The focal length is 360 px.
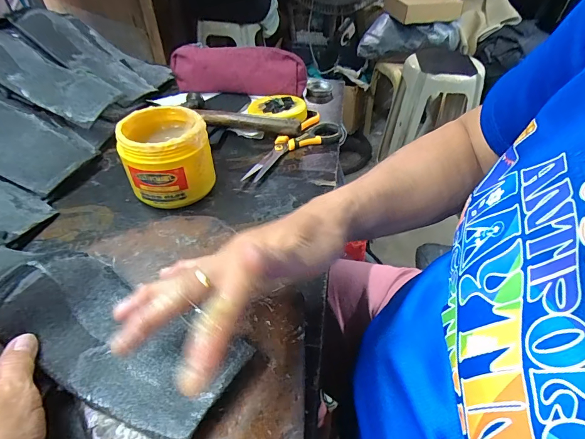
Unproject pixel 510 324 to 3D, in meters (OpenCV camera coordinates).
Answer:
(0.103, 0.050, 0.161)

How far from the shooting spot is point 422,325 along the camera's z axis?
0.258m

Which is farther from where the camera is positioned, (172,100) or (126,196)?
(172,100)

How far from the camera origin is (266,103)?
55.3 cm

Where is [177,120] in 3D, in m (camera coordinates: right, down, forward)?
(-0.137, -0.119, 0.436)

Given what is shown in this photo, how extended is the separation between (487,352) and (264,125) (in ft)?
1.380

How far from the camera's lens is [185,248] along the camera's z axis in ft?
1.177

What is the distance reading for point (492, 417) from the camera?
0.502 ft

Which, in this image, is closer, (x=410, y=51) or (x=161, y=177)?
(x=161, y=177)

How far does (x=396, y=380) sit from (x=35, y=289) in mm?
272

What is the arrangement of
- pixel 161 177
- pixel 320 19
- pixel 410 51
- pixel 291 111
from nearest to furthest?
1. pixel 161 177
2. pixel 291 111
3. pixel 410 51
4. pixel 320 19

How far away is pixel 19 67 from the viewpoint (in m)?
0.485

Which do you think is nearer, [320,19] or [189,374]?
[189,374]

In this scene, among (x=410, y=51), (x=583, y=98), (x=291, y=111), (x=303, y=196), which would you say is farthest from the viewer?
(x=410, y=51)

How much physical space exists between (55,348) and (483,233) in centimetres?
30.6

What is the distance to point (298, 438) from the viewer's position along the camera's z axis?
232 mm

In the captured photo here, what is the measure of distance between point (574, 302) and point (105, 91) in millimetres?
567

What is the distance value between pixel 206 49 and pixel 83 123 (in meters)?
0.226

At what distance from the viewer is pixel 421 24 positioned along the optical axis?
137.5 centimetres

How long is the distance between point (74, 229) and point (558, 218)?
17.15 inches

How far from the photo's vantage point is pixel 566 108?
187mm

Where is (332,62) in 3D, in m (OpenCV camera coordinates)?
(0.164, -0.642, 1.444)

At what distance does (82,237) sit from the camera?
39.4cm
